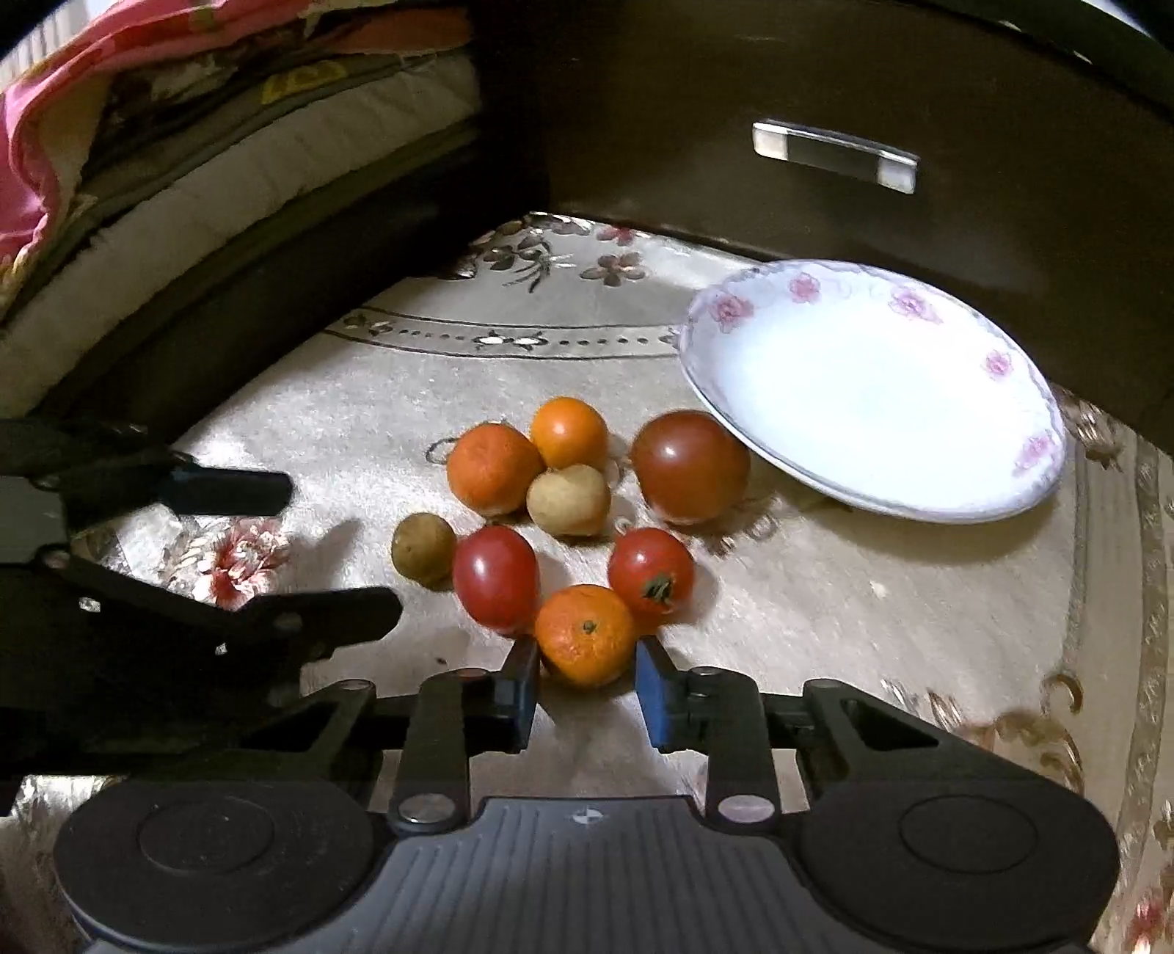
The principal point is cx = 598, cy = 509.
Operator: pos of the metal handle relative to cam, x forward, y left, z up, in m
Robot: (0.216, -0.123, 0.190)
